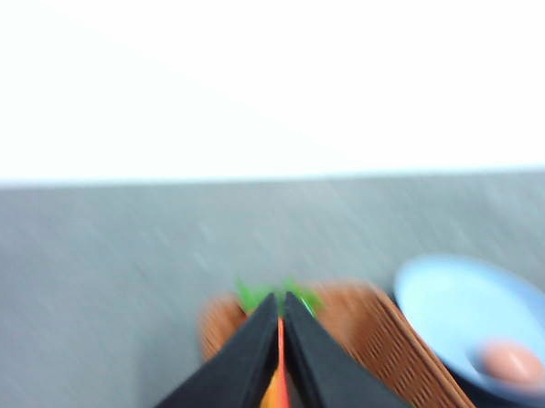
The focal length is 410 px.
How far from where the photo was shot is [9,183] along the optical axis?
0.73 meters

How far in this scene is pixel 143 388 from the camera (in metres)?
0.40

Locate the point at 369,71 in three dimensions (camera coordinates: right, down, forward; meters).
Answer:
(0.188, -0.257, 0.799)

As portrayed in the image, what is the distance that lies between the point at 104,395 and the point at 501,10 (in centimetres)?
92.4

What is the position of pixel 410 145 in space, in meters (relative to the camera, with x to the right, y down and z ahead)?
(0.302, -0.128, 0.902)

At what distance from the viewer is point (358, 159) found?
0.89 meters

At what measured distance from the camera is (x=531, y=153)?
1002 mm

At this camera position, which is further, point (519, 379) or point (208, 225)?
point (208, 225)

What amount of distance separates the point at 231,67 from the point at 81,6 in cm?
24.0

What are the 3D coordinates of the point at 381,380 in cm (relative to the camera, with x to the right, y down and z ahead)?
(11.0, 17.8, 41.9)

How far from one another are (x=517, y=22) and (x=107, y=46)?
30.69 inches

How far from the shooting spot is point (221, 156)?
799 millimetres

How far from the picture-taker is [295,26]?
2.375 feet

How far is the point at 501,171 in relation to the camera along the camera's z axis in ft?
3.37

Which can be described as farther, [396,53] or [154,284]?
[396,53]

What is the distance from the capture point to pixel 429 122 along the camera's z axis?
887mm

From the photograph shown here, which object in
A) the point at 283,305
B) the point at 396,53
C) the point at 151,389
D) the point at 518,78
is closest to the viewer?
the point at 283,305

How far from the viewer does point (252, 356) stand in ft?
0.29

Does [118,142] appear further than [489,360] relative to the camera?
Yes

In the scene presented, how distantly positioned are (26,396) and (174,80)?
508 mm

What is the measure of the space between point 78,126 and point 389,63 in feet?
1.89

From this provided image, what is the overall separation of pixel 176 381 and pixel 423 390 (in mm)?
231

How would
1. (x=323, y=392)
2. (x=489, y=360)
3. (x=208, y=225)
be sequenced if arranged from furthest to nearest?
1. (x=208, y=225)
2. (x=489, y=360)
3. (x=323, y=392)
